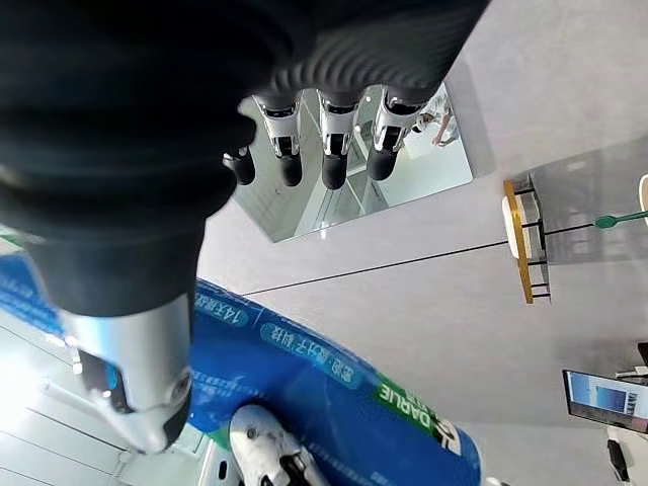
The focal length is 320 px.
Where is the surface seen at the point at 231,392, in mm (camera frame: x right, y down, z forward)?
(-33, 59, 141)

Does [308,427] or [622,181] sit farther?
[622,181]

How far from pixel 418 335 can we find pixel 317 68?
3.805 ft

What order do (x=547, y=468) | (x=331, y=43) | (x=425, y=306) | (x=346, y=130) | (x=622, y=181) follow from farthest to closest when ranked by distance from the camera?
1. (x=547, y=468)
2. (x=425, y=306)
3. (x=622, y=181)
4. (x=346, y=130)
5. (x=331, y=43)

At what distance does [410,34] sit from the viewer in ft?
0.257

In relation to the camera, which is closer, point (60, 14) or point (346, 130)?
point (60, 14)

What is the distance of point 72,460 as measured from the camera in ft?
5.222

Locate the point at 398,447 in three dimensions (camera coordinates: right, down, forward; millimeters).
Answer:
(43, 87, 149)

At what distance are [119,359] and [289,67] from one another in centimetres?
7.5

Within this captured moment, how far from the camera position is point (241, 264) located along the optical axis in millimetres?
1057

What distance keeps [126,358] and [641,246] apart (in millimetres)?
968

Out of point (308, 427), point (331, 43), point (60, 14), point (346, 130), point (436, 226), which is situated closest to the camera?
point (60, 14)

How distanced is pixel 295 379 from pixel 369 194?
2.205 feet

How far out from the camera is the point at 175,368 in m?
0.075

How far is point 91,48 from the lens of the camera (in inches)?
1.59

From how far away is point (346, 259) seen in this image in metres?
0.931

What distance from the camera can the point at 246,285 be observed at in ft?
3.630

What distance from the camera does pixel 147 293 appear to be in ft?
0.197

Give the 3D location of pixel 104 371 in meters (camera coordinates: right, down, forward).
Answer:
(-0.041, 0.023, 0.066)

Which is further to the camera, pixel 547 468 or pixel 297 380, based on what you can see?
pixel 547 468

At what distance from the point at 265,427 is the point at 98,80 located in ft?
0.430

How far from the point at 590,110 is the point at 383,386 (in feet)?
2.157

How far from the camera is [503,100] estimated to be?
0.568 m
